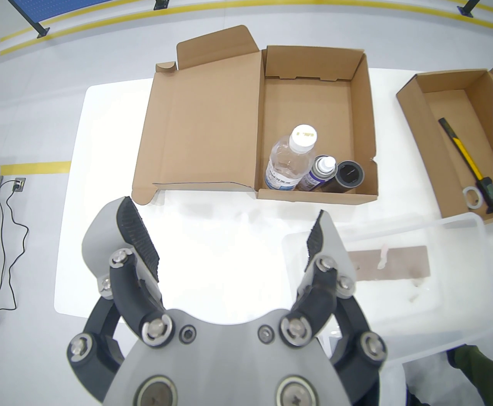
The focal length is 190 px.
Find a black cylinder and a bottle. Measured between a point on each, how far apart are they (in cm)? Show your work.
Black cylinder: pixel (349, 175), depth ≈ 33.0 cm
Bottle: pixel (291, 158), depth ≈ 24.7 cm
Offset across the image ≈ 13.4 cm
Depth offset = 33.0 − 24.7 = 8.3 cm
Distance = √(offset across the image² + depth offset²) = √(13.4² + 8.3²) = 15.8 cm
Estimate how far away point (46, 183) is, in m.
1.30
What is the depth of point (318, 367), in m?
0.05
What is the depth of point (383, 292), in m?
0.34
